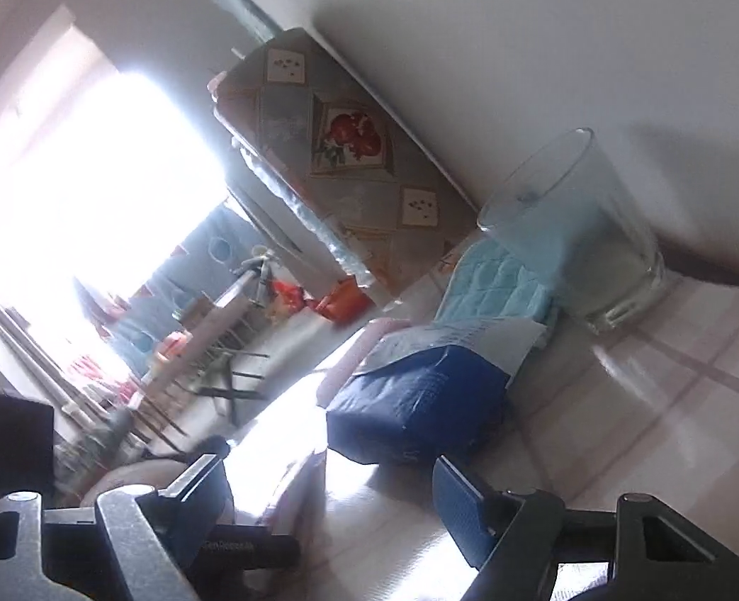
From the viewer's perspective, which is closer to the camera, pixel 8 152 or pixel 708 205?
pixel 708 205

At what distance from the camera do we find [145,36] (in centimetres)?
230.4

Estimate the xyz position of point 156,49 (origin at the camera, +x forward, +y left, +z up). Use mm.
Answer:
(2329, 1052, 1302)

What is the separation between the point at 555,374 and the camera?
9.44 inches

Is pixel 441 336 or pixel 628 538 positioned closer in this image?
pixel 628 538

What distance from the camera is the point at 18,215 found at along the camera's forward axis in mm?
3280

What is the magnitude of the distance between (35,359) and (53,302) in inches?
23.27

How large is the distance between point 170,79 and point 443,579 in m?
2.724

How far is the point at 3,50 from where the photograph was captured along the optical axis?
2188 millimetres

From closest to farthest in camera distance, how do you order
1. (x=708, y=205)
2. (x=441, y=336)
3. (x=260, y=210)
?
(x=708, y=205)
(x=441, y=336)
(x=260, y=210)

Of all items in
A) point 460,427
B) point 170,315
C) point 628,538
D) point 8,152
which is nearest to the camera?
point 628,538

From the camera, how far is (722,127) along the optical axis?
13.9cm

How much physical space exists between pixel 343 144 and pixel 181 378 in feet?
7.318

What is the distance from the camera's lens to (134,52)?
2328mm

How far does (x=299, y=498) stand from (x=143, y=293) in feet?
12.896

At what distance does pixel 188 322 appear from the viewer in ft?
8.679

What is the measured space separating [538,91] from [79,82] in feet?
12.457

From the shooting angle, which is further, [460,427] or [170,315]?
[170,315]

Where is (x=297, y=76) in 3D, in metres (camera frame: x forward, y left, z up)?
(0.704, 0.097, 0.321)

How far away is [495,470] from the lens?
0.216 meters

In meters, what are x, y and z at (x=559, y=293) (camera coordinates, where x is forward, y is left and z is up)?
(0.244, -0.092, 0.004)

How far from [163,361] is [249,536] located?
260.7 centimetres

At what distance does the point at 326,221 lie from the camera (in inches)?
31.64
